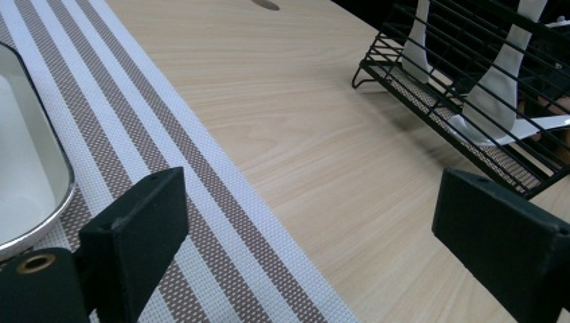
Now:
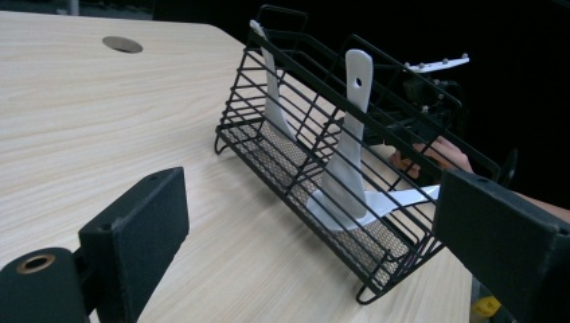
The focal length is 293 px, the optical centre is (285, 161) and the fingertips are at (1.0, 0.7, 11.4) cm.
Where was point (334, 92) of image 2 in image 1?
[501, 7]
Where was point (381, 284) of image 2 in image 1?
[526, 190]
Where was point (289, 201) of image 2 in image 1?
[431, 119]
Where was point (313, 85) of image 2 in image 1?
[476, 4]
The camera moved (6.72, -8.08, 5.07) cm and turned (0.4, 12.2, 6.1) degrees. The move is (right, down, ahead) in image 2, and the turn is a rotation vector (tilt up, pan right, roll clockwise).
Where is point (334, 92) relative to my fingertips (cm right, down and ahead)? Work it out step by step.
Same point in image 1: (501, 7)
Lens distortion: small
Without the rotation = (501, 7) rotated by (-0.4, -12.2, -6.1) degrees = (402, 10)
Shift in y = 10 − 92 = -82 px
Pixels from centre = 10 − 161 = -151 px
Depth = (focal length × move down − pixels from centre × move ahead) / shift = (293 × (-8.08) − (-151) × 5.07) / (-82) = (-2367.44 − (-765.57)) / (-82) = -1601.87 / (-82) = 19.5 cm
Right of the camera = (x − centre x) × depth / focal length = (334 − 285) × 19.5 / 293 = 3.3 cm
Down from the camera = (y − centre y) × depth / focal length = (92 − 161) × 19.5 / 293 = -4.6 cm
Offset = (right, down, depth) − fingertips = (3.3, -4.6, 19.5) − (1.0, 0.7, 11.4) = (2.3, -5.3, 8.1) cm
Would the fingertips close on that exact spot? no
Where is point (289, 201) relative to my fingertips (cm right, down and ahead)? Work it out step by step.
Same point in image 1: (431, 119)
Lens distortion: small
Without the rotation = (431, 119) rotated by (-0.4, -12.2, -6.1) degrees = (355, 113)
Shift in y = 113 − 201 = -88 px
Pixels from centre = 113 − 161 = -48 px
Depth = (focal length × move down − pixels from centre × move ahead) / shift = (293 × (-8.08) − (-48) × 5.07) / (-88) = (-2367.44 − (-243.36)) / (-88) = -2124.08 / (-88) = 24.1 cm
Right of the camera = (x − centre x) × depth / focal length = (289 − 285) × 24.1 / 293 = 0.3 cm
Down from the camera = (y − centre y) × depth / focal length = (201 − 161) × 24.1 / 293 = 3.3 cm
Offset = (right, down, depth) − fingertips = (0.3, 3.3, 24.1) − (1.0, 0.7, 11.4) = (-0.7, 2.6, 12.7) cm
Would the fingertips close on that exact spot? no
